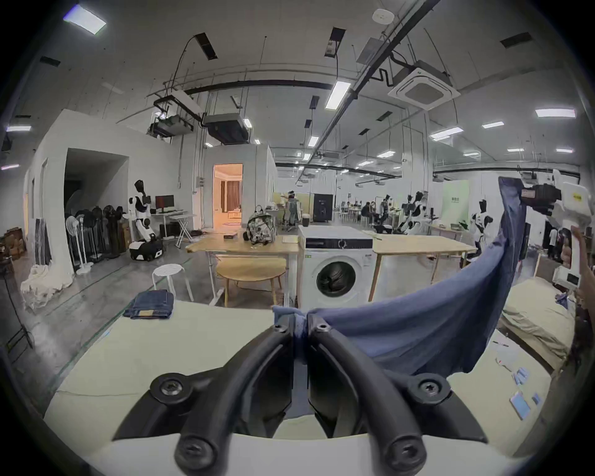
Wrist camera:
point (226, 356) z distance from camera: 0.529 m
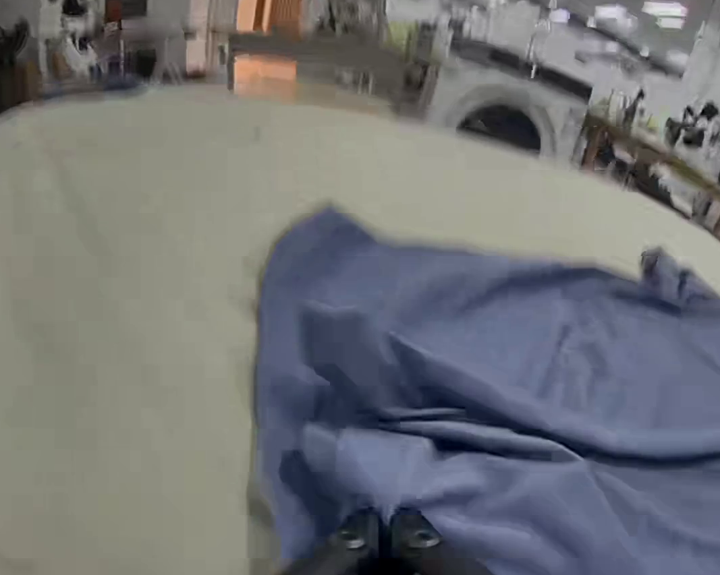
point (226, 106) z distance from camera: 0.698 m
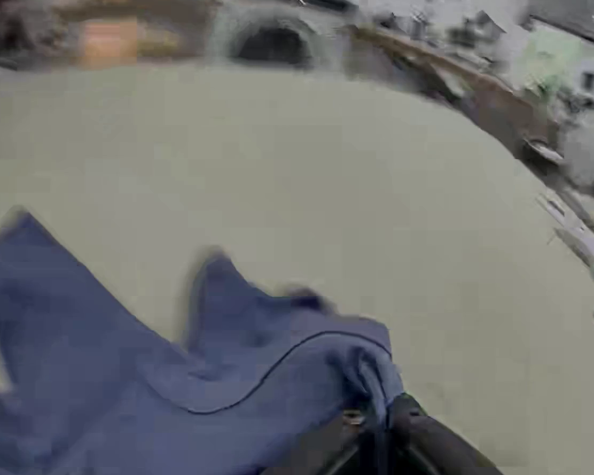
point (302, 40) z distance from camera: 1.210 m
